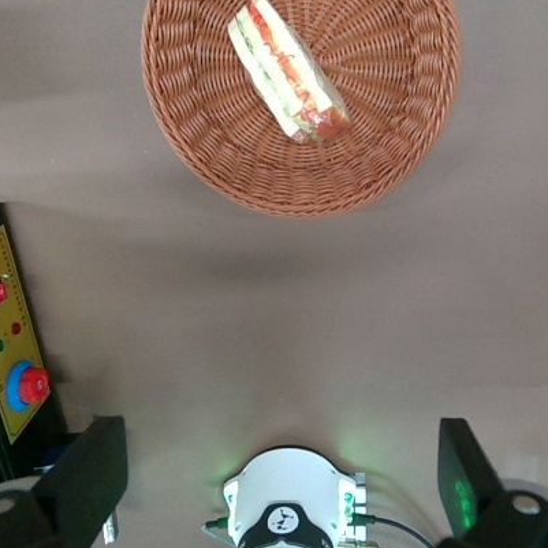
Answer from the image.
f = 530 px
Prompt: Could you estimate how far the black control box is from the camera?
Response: 58.3 cm

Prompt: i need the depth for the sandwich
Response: 44.8 cm

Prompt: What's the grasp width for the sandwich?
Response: 5.3 cm

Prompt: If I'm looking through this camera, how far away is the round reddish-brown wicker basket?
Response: 53.7 cm

